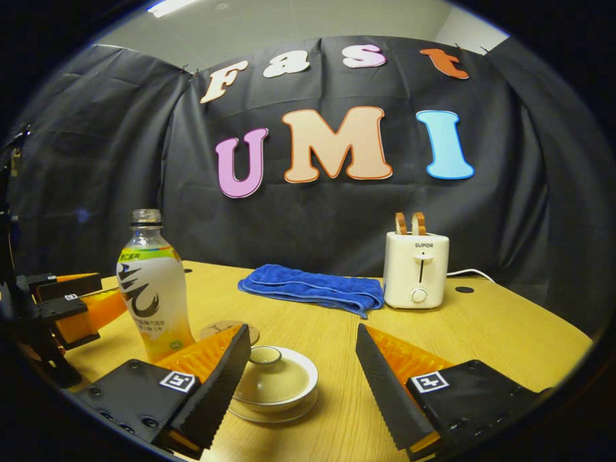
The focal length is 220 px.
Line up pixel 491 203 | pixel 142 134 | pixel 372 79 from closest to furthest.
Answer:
pixel 491 203, pixel 372 79, pixel 142 134

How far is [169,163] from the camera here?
37.72 inches

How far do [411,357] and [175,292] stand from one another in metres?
0.179

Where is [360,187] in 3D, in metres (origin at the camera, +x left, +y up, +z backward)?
(-0.177, 0.167, -0.695)

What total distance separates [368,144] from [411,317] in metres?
0.632

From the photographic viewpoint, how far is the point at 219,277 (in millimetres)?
618

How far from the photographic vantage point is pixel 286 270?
55.4 centimetres

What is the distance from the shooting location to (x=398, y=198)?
0.655 m

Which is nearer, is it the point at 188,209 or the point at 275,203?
the point at 275,203

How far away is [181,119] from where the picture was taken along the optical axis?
0.944m

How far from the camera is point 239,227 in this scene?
828 mm

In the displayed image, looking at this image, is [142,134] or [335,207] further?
[142,134]

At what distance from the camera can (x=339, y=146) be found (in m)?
0.715

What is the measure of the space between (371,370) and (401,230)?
405 millimetres

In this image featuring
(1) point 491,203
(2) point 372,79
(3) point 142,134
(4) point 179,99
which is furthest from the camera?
(4) point 179,99

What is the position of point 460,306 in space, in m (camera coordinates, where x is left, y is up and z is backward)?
(-0.327, -0.182, -0.348)

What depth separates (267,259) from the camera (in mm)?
798

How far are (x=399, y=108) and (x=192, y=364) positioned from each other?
0.934 meters

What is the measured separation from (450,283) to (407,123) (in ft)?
2.095

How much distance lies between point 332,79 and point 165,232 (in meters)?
1.179

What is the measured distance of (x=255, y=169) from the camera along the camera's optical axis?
80.8cm

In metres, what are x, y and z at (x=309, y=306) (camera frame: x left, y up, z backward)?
(-0.003, -0.178, -0.419)
